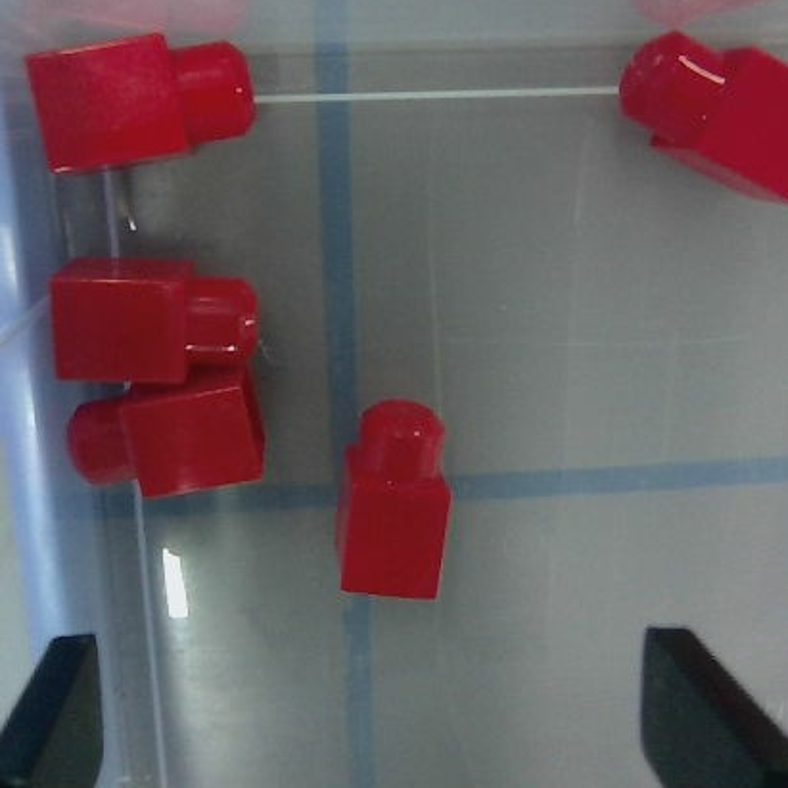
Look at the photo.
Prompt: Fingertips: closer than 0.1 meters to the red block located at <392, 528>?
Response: Nope

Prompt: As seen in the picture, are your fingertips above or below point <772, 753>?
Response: Above

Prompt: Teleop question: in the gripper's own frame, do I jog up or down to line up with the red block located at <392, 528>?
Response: Down

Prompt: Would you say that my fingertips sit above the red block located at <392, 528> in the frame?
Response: Nope

